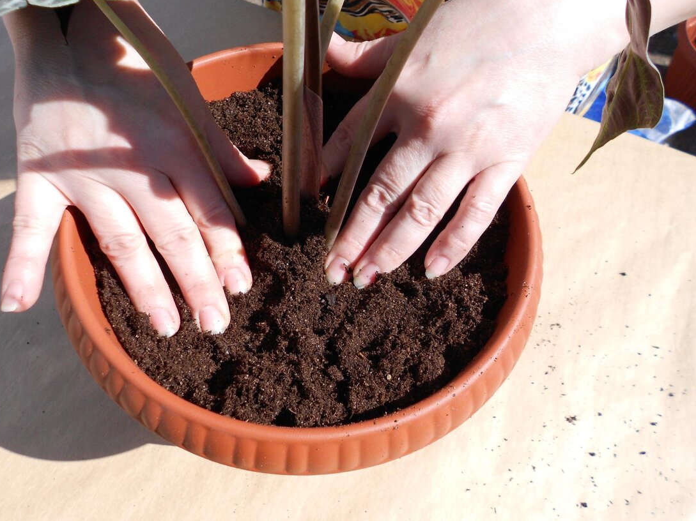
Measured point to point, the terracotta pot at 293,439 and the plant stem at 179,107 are 7.8in apart.
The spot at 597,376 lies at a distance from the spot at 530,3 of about 11.2in.
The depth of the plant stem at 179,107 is 16.8in.
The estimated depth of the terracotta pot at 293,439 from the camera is 16.9in.
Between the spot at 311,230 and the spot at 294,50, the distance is 7.1in.
